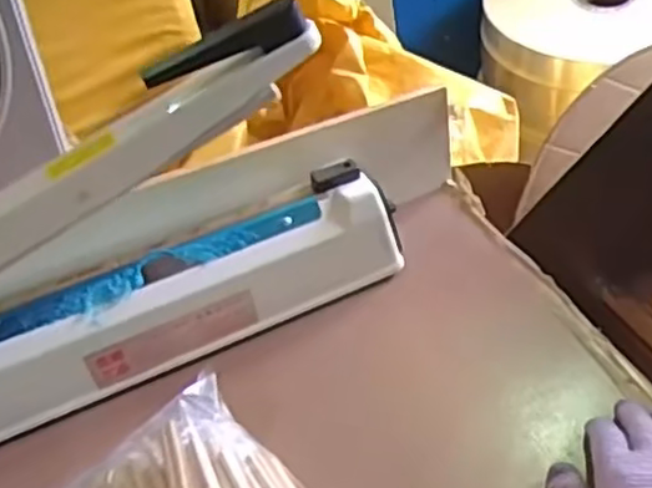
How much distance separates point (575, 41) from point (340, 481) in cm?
93.3

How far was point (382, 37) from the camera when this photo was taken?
110.5cm

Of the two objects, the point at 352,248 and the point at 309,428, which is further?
the point at 352,248

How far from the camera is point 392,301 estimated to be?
2.235 ft

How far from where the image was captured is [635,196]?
0.851 metres

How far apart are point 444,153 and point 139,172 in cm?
29.6

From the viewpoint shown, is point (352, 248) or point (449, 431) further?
point (352, 248)

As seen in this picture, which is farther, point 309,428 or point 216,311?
point 216,311

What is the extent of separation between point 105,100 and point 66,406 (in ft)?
1.811

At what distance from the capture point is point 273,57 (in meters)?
0.570

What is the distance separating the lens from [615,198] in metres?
0.852

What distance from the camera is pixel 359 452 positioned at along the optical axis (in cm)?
56.3

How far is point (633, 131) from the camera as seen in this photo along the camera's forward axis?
846mm

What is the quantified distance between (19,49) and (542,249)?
1.764 feet

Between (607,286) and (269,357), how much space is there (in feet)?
1.341

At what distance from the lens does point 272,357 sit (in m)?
0.632

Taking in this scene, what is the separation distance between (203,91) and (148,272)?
0.156 metres

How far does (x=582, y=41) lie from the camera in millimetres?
1245

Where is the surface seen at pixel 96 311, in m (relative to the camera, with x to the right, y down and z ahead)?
(-0.168, 0.051, 0.626)

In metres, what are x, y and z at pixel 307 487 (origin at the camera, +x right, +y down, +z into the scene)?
(-0.011, 0.161, 0.535)

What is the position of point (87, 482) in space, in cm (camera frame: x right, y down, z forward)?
(-15.9, 16.3, 56.8)
